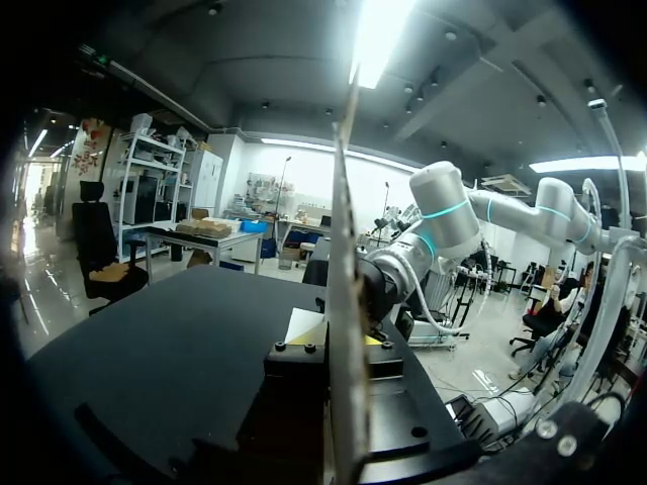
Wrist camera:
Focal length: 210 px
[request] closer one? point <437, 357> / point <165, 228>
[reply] point <165, 228>
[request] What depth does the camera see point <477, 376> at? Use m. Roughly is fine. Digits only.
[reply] 1.3
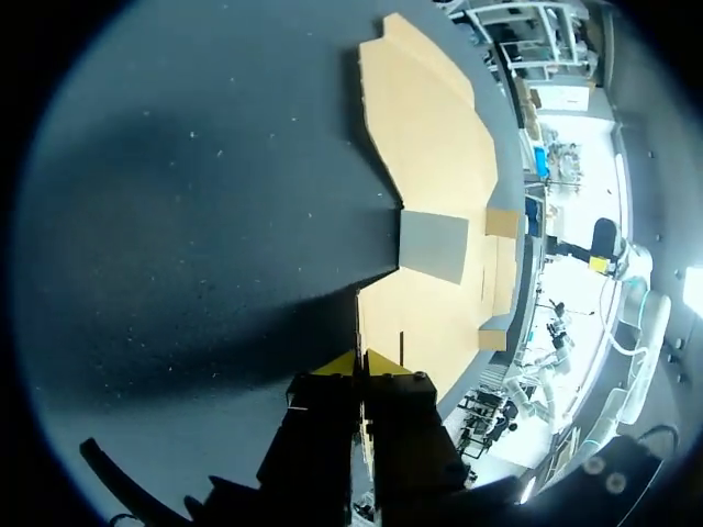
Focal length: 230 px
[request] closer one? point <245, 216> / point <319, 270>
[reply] point <245, 216>
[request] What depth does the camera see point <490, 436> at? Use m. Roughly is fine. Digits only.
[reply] 3.3
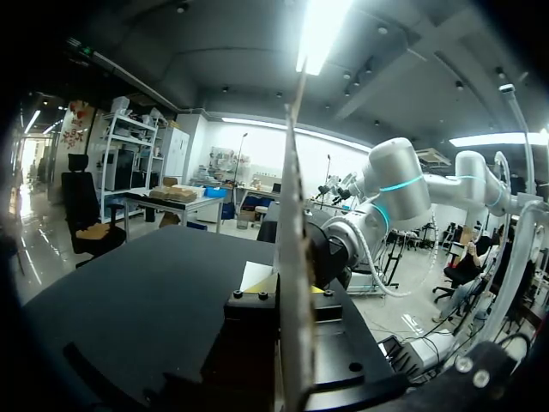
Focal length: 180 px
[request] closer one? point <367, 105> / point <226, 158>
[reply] point <367, 105>
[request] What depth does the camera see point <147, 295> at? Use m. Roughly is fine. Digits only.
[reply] 0.3
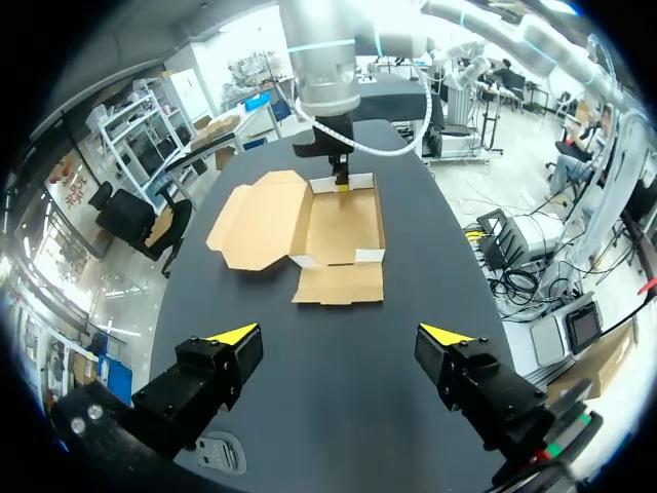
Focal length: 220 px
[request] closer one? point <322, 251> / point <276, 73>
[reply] point <322, 251>
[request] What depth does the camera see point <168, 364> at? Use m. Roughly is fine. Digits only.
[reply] 0.3
